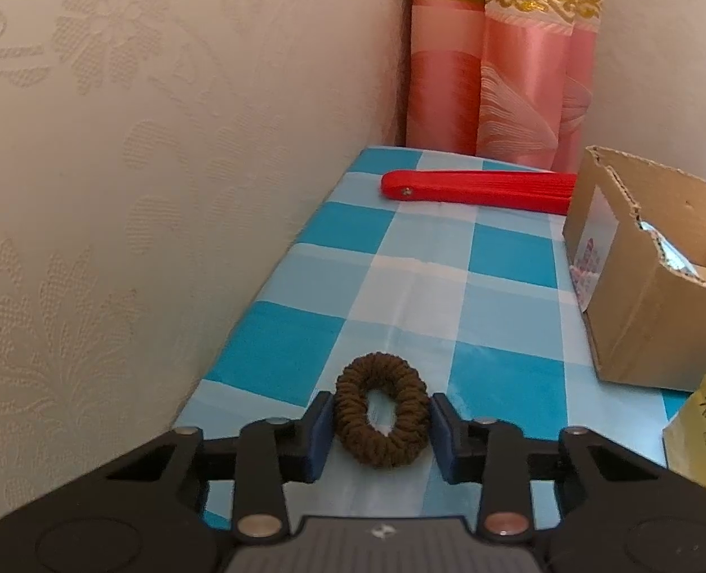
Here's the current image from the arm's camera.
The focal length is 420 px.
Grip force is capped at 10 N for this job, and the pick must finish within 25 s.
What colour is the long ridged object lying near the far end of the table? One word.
Red
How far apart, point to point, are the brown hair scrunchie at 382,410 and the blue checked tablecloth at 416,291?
8.5 cm
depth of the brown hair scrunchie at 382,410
16.1 cm
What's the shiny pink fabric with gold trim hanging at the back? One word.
Curtain
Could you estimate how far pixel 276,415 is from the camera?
16.9 cm
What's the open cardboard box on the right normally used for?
It's used to hold or carry items.
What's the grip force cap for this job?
10 N
